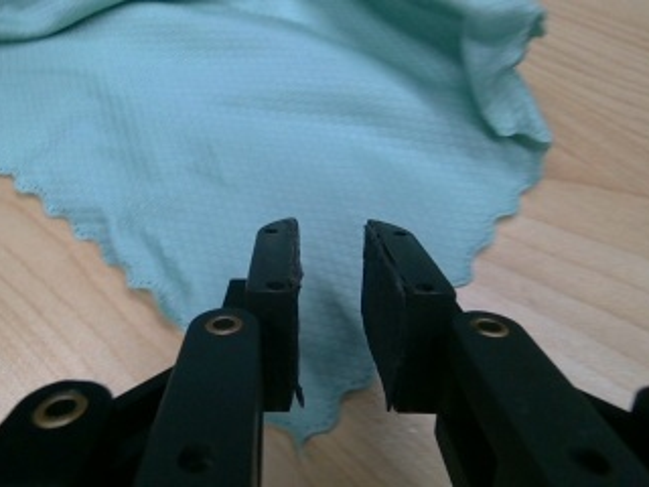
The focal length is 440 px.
the cloth at column 252, row 122 distance from lens	0.150 meters
camera-to-spot at column 627, row 161 distance	0.150 meters
the spot at column 378, row 309 depth estimate	0.086 meters
the spot at column 325, row 384 depth estimate	0.113 meters
